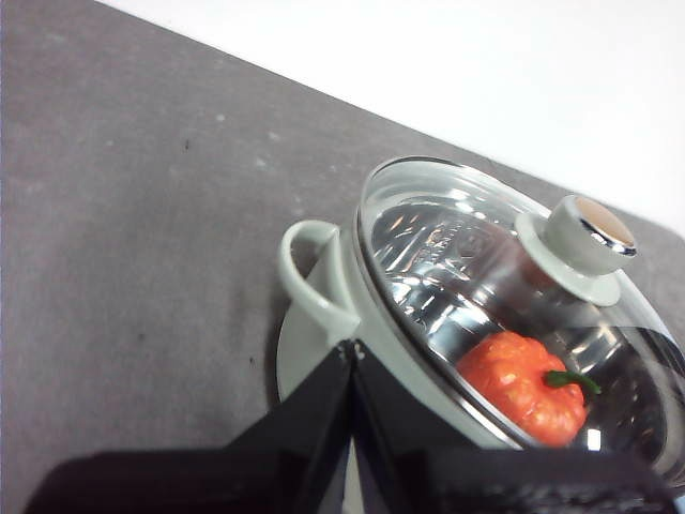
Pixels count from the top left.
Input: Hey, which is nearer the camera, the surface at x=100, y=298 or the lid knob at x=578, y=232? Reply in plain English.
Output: The lid knob at x=578, y=232 is closest.
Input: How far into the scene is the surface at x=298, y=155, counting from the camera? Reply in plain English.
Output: Depth: 22.7 in.
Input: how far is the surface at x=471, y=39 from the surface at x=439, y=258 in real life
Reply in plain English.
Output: The distance is about 19.8 in.
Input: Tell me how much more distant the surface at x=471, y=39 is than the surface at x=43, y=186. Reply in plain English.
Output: About 14.7 in.
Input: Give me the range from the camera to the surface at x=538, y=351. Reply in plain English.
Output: 12.2 in, roughly.
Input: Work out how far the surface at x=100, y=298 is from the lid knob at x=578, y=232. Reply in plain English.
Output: Roughly 11.6 in.
